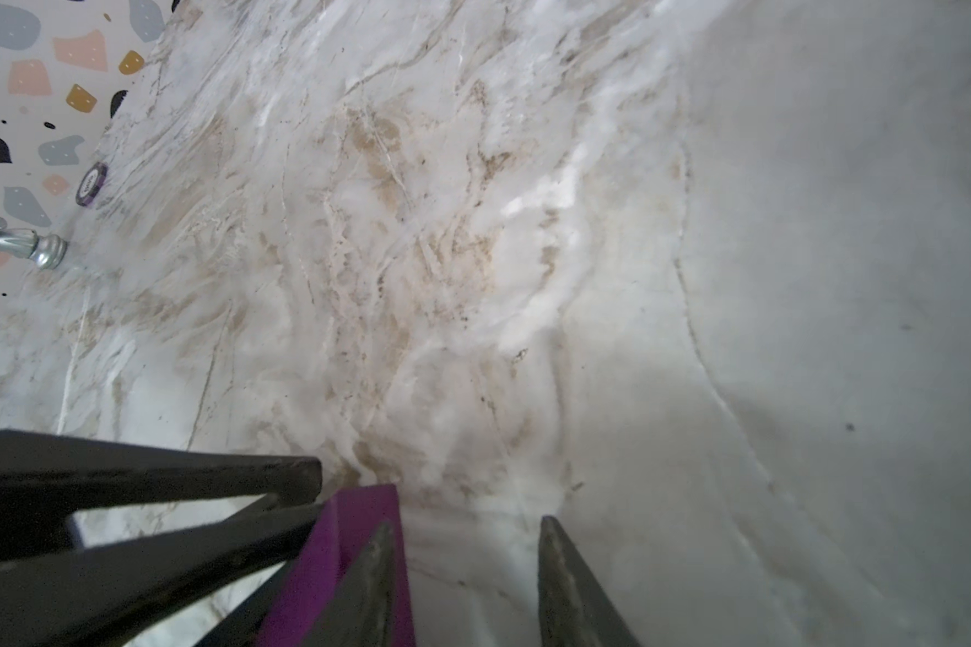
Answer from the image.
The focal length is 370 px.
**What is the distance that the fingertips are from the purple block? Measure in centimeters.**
Close to 3.2 centimeters.

